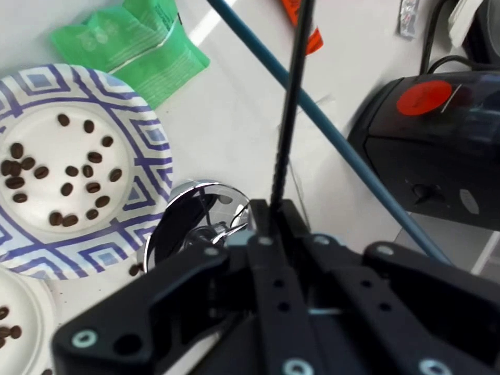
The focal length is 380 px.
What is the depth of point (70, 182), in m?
0.296
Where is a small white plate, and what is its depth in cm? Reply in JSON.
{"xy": [20, 294], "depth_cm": 29.0}
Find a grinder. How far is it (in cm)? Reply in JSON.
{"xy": [462, 161], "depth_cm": 34.8}
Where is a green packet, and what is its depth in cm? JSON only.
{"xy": [134, 51], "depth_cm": 28.7}
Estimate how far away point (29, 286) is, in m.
0.285
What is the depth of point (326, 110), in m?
0.423
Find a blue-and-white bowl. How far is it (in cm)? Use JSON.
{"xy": [59, 146], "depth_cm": 28.7}
